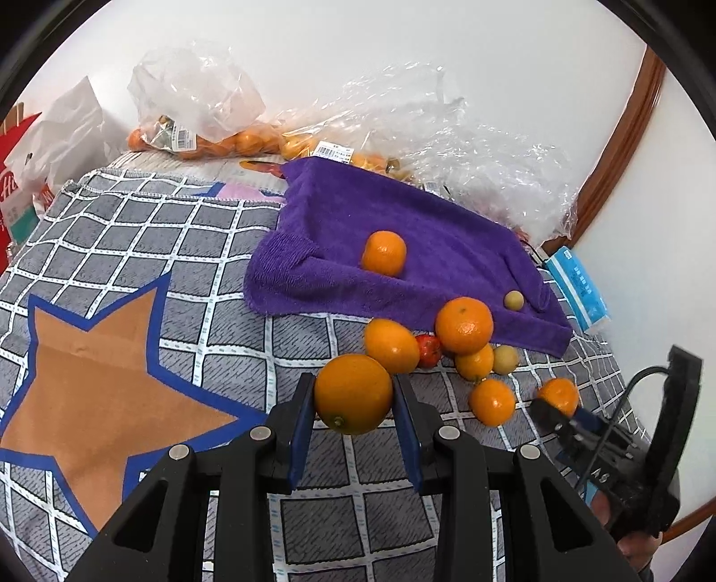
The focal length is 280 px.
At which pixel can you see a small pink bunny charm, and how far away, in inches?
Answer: can't see any small pink bunny charm
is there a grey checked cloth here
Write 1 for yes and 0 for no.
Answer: 1
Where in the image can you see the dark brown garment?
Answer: no dark brown garment visible
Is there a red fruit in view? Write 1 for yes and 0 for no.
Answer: 1
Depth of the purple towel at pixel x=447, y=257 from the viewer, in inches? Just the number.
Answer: 12
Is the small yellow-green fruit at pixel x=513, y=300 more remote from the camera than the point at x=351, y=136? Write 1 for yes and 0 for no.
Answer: 0
